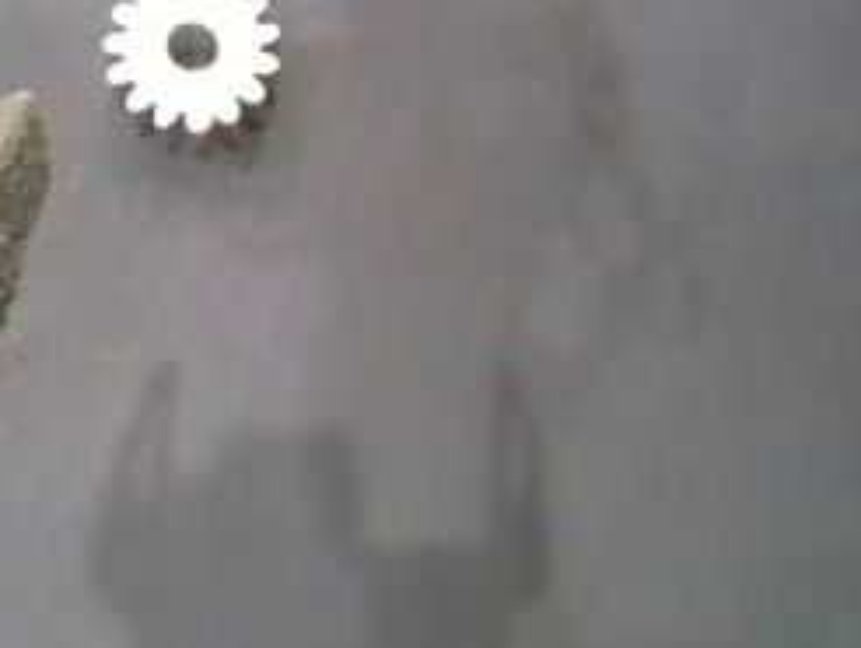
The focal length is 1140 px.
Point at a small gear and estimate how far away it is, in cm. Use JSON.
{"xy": [190, 43], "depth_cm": 34.9}
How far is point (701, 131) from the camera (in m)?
0.380
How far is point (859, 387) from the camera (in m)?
0.368
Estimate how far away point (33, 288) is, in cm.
34.7
